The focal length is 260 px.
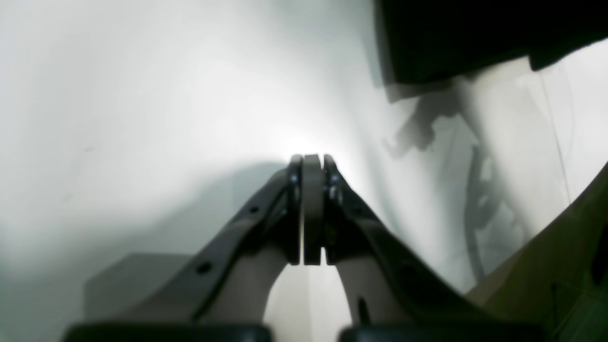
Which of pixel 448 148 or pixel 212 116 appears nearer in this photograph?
pixel 212 116

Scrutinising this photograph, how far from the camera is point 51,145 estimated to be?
0.10m

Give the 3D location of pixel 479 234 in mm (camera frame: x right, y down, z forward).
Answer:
(125, 45, 190)

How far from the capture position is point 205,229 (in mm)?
119

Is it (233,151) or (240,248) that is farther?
(233,151)

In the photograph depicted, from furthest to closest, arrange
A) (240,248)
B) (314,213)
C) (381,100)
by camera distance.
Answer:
(381,100) → (314,213) → (240,248)

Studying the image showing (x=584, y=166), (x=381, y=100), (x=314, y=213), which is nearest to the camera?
(x=314, y=213)

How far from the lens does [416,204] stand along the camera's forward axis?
167mm

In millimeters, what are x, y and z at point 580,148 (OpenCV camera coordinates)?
(260, -24, 243)

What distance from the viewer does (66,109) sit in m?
0.10

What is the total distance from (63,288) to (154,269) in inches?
1.23

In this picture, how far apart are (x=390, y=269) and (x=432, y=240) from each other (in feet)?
0.42

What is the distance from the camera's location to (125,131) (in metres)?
0.11

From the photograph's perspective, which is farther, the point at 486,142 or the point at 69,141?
the point at 486,142

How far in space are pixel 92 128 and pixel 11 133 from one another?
0.03m

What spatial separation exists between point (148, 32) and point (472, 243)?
232 millimetres

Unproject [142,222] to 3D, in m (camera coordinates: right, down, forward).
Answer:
(-0.071, 0.021, 0.110)

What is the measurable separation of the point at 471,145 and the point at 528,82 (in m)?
0.09

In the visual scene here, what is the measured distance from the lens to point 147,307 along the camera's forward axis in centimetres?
5.2

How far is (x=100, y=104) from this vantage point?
10.4 centimetres

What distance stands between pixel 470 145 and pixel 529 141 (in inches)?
2.81

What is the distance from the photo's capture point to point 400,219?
0.532 ft

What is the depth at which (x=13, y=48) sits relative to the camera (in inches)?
3.70
